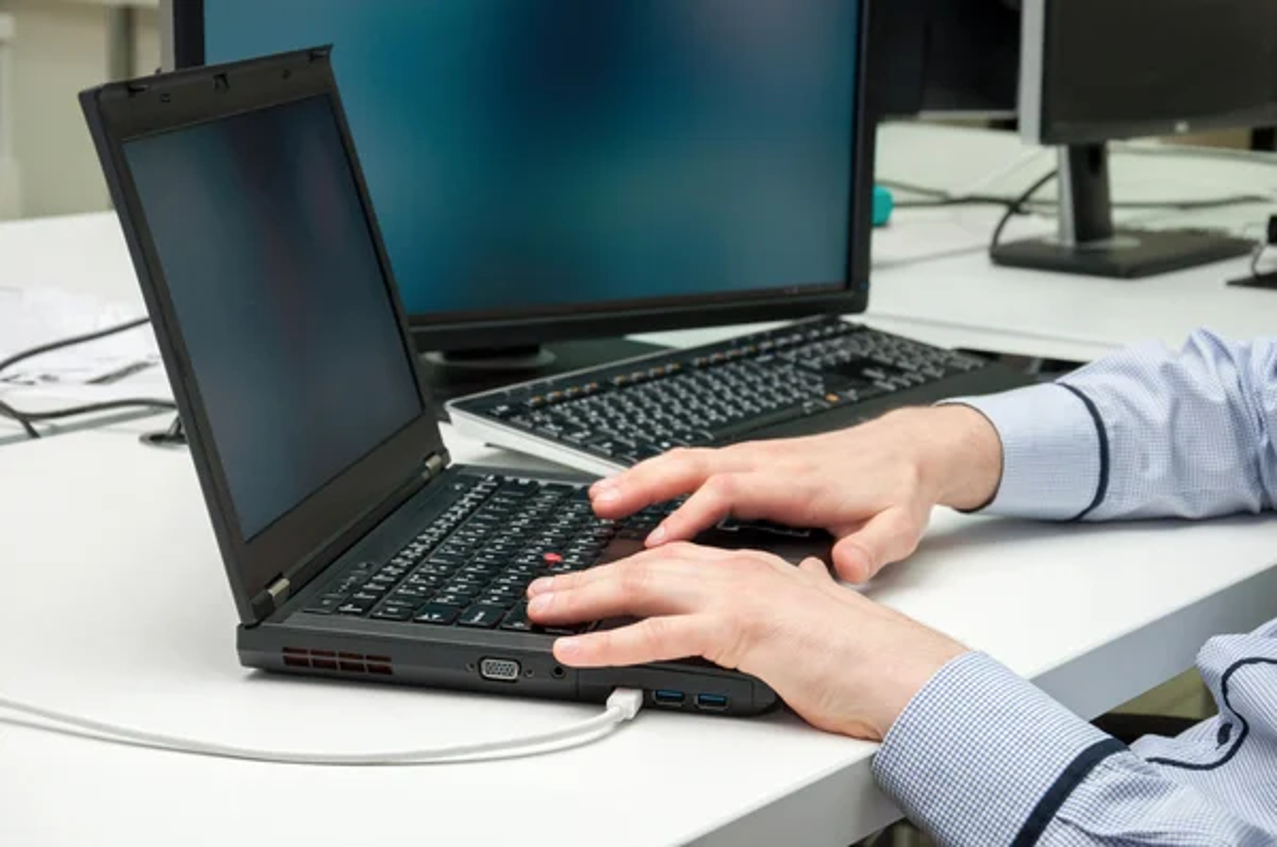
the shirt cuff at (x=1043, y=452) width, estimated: 0.08 m
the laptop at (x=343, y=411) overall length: 0.40 m
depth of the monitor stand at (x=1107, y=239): 2.48 m
